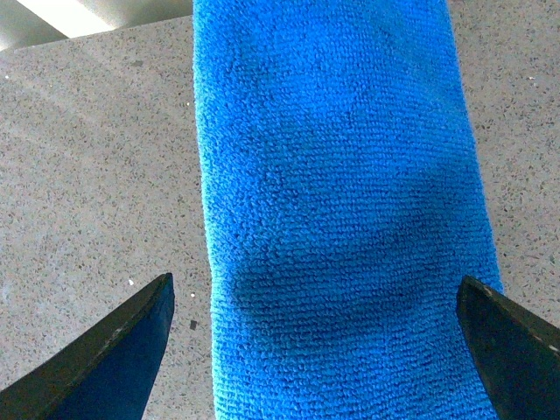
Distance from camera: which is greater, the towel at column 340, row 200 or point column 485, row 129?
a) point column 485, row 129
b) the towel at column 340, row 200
a) point column 485, row 129

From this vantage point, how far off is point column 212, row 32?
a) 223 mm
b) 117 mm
b) 117 mm

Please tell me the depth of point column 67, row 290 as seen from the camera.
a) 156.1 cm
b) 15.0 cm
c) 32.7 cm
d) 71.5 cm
c) 32.7 cm

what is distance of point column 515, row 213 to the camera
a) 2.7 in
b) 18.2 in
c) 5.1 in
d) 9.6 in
d) 9.6 in

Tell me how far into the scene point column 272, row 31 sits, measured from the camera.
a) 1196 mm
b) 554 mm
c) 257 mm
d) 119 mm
d) 119 mm

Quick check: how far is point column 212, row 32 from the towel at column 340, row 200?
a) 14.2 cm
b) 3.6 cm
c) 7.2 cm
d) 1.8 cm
c) 7.2 cm

